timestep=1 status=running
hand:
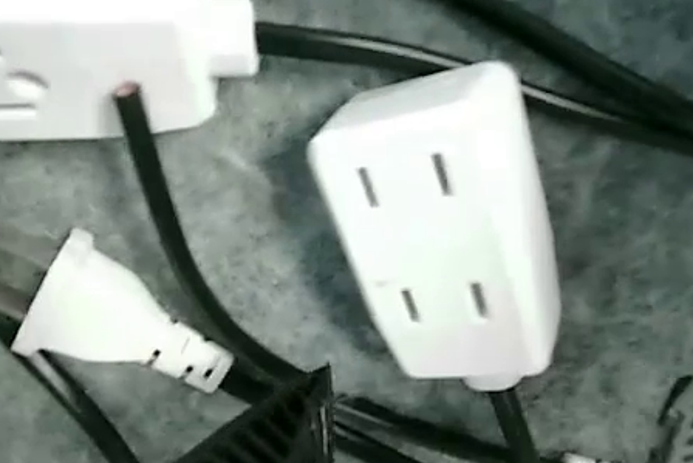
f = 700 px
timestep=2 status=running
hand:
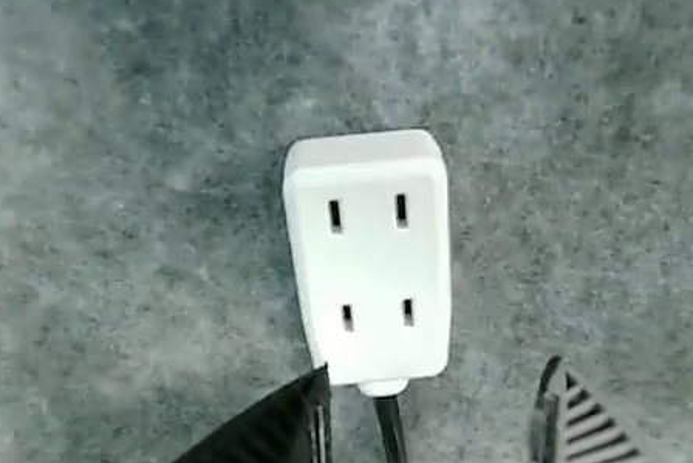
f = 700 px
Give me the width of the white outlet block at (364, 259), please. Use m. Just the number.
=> 0.030
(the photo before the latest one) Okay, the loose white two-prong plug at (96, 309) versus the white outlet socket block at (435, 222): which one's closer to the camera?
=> white outlet socket block
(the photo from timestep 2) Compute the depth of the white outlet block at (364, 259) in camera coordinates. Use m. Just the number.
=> 0.133
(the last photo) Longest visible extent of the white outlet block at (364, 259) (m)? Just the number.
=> 0.057
